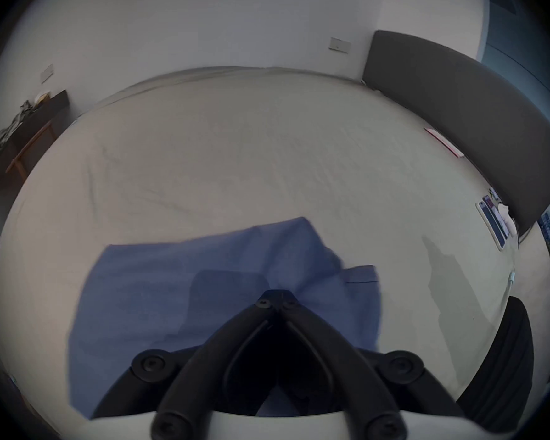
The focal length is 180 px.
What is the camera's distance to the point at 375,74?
0.859 meters

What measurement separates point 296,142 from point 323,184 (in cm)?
11.0

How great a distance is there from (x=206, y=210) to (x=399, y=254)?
23.5cm

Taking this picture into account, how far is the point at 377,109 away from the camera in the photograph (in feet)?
1.796

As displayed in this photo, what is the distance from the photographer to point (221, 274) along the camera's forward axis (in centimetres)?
15.1

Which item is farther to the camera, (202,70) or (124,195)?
(202,70)

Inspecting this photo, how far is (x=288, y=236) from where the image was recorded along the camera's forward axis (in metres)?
0.172

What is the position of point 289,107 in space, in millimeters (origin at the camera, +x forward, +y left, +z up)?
(408, -37, 297)

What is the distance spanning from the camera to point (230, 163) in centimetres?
24.7

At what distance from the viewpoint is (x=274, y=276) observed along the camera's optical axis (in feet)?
0.493

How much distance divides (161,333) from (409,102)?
4.444 feet

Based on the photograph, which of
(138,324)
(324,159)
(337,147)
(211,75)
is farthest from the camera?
(211,75)

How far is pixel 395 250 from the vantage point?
0.184 meters

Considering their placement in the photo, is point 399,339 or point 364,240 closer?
point 399,339

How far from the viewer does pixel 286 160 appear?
26.0 centimetres

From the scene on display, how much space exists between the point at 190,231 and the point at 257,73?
0.933 m

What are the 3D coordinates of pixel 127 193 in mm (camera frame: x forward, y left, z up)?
(198, 211, 35)

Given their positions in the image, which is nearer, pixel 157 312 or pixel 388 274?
pixel 157 312

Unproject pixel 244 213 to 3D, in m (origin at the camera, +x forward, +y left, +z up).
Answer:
(0.197, 0.034, 0.007)

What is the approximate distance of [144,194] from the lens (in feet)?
0.658

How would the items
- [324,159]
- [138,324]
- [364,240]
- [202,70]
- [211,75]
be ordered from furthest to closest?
[202,70]
[211,75]
[324,159]
[364,240]
[138,324]

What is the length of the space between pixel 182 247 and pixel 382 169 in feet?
1.094

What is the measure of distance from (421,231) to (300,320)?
242mm
